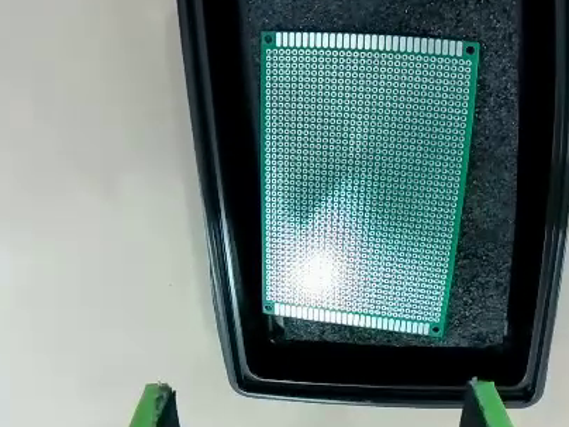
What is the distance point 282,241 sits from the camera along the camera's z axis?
0.699 ft

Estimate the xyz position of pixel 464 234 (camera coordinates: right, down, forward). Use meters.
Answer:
(0.072, 0.008, 0.195)

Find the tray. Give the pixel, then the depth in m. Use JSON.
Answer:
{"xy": [214, 158], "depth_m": 0.192}

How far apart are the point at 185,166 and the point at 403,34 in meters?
0.110

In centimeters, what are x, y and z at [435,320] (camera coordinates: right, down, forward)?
(6.5, 4.5, 20.7)

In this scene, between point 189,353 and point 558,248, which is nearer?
point 558,248

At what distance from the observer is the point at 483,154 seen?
0.184m

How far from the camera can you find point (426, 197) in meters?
0.192

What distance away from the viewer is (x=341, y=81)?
0.186 metres

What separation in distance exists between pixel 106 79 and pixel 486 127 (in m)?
0.165

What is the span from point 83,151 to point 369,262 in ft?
0.475

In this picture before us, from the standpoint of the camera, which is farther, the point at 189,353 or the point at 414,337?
the point at 189,353

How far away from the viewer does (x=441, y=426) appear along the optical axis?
23.9 centimetres

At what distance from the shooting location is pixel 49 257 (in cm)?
25.9

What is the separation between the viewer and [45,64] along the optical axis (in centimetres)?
22.3

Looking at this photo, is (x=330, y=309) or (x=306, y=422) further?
(x=306, y=422)

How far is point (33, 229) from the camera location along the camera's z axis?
0.841ft

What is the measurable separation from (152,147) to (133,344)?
0.112 meters

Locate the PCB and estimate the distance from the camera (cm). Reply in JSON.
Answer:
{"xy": [366, 178], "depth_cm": 19.5}
